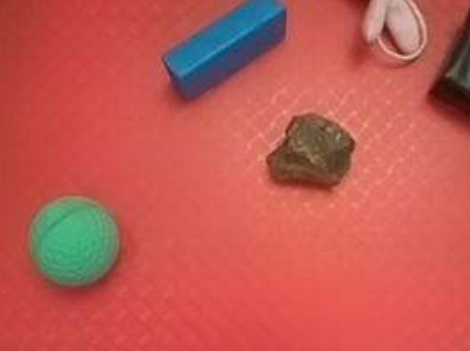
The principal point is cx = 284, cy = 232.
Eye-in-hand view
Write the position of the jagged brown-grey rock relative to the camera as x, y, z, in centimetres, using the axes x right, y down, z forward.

(1.1, -3.7, 26.1)

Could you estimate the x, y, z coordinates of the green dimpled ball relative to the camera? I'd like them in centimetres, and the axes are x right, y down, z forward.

(-9.0, 0.3, 25.0)

